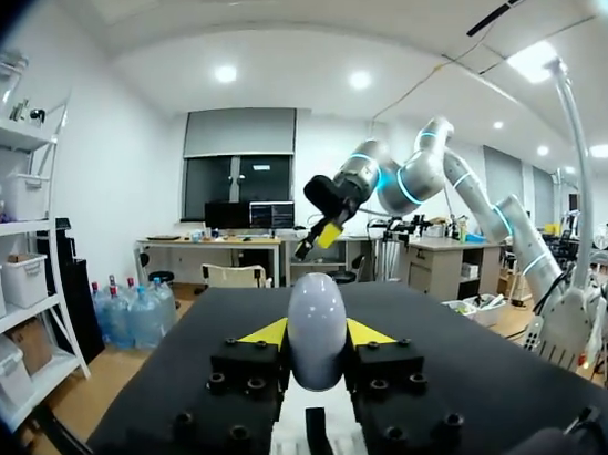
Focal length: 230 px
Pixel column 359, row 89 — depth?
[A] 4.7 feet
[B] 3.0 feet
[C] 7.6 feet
C
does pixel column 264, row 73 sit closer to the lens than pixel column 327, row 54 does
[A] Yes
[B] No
B
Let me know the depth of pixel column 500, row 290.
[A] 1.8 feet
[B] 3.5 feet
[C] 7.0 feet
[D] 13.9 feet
C
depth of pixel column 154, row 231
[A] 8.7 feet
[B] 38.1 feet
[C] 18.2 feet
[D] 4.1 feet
A
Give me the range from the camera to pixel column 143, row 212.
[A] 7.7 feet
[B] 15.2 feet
A
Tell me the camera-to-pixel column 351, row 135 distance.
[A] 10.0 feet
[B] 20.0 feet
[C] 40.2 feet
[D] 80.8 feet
A
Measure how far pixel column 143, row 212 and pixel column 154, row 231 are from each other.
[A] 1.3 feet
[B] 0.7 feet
A
